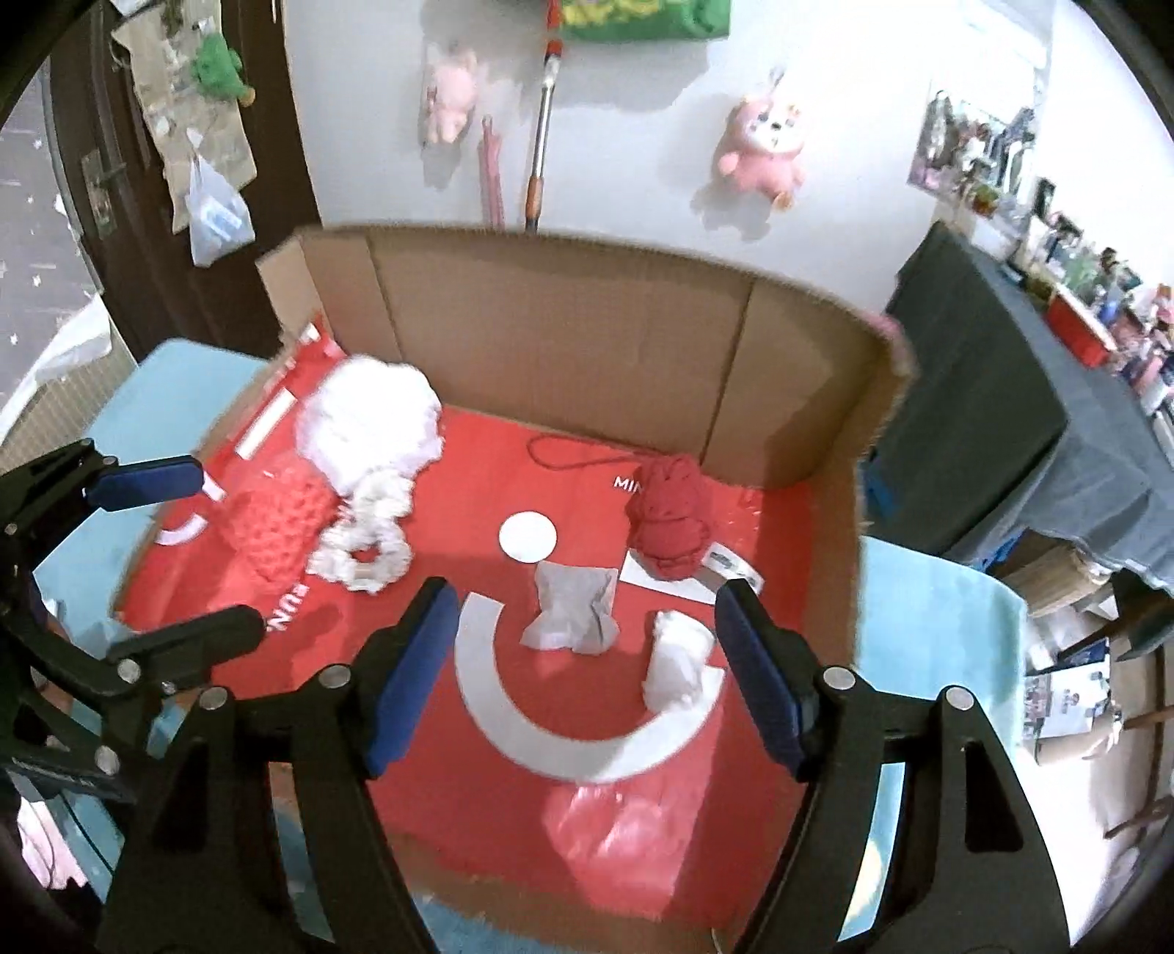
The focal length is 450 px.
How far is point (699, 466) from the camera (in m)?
0.271
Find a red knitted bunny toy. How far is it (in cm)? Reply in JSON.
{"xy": [671, 518], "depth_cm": 22.5}
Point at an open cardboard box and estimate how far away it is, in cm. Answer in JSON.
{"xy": [588, 346], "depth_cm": 23.3}
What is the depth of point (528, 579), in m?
0.236
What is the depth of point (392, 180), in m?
1.072
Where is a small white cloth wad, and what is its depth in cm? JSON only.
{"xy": [678, 661], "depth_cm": 19.1}
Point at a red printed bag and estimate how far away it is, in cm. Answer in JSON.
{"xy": [470, 507], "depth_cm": 26.2}
